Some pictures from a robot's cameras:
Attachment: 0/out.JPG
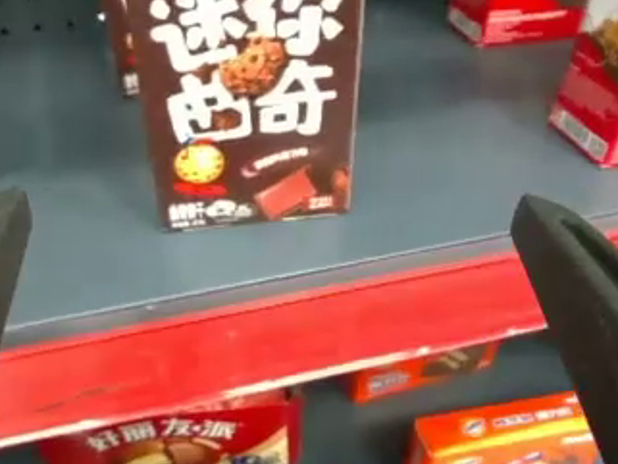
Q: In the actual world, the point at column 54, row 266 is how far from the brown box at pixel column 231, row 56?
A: About 124 mm.
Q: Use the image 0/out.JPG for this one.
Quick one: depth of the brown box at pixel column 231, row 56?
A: About 244 mm.
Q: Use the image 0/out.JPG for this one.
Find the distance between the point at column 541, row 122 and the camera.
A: About 373 mm.
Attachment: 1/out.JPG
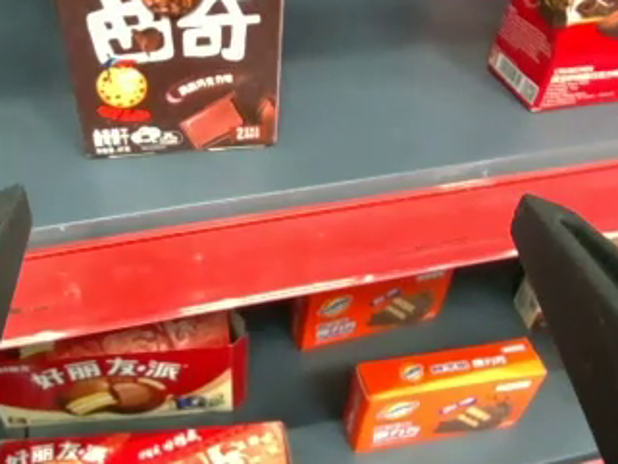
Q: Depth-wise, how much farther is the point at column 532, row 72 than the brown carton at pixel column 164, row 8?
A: About 86 mm.
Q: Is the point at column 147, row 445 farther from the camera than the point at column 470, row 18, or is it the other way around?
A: The point at column 147, row 445.
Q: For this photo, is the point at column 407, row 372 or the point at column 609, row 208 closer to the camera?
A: The point at column 609, row 208.
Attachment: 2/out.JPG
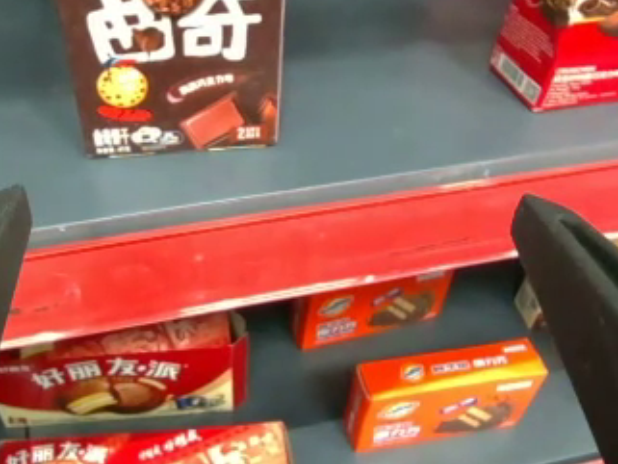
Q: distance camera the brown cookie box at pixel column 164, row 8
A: About 242 mm.
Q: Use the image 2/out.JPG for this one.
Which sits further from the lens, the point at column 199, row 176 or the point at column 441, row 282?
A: The point at column 441, row 282.
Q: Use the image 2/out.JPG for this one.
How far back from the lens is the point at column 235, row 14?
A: About 250 mm.
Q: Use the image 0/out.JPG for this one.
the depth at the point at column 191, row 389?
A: About 262 mm.
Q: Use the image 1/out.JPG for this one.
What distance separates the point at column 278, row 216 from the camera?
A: About 271 mm.
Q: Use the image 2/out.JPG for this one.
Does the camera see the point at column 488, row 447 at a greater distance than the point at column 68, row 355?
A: Yep.
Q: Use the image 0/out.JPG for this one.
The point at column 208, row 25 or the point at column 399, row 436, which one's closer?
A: The point at column 208, row 25.
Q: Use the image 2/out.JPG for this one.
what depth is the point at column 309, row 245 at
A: About 277 mm.
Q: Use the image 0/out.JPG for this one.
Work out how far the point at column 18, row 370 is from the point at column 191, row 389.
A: About 71 mm.
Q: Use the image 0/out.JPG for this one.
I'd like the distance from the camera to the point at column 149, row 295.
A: About 263 mm.
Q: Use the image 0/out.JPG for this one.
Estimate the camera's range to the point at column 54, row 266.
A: About 275 mm.
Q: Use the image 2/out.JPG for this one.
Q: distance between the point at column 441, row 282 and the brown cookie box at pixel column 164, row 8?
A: About 534 mm.
